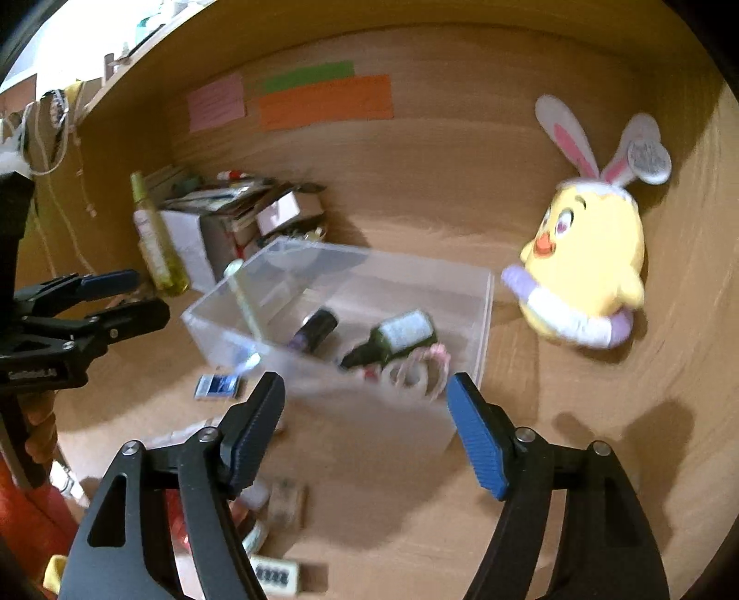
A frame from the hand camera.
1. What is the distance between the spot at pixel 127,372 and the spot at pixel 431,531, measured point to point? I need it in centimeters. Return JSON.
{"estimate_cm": 38.8}
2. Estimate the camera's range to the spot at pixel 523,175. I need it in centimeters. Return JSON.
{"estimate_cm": 29.0}
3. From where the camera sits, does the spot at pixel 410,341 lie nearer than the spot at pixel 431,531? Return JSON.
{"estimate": false}
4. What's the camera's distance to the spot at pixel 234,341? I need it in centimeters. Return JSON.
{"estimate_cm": 21.0}
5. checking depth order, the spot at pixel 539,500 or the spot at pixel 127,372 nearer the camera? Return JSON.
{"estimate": "spot at pixel 539,500"}
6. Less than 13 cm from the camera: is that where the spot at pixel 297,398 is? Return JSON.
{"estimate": false}
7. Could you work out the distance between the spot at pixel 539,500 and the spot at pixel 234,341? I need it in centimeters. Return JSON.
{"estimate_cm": 22.0}
